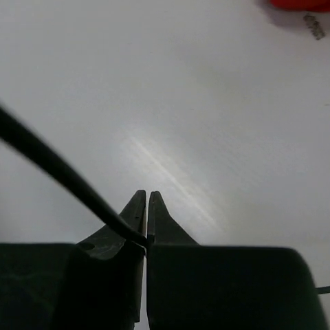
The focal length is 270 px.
Question: Which has the larger depth value, the point at (291, 218) or the point at (153, 104)?
Answer: the point at (153, 104)

Question: Let me know whether the point at (106, 161) is farther from the camera than 0.5 metres.
Answer: no

Question: Find the depth of the point at (221, 183). Measure in meters.
Answer: 0.224 metres

Question: Work out whether the point at (298, 124) or the point at (19, 60) is the more distant one.
Answer: the point at (19, 60)

Question: In this picture, how far from the camera is the point at (138, 61), in meters?
Answer: 0.280 metres

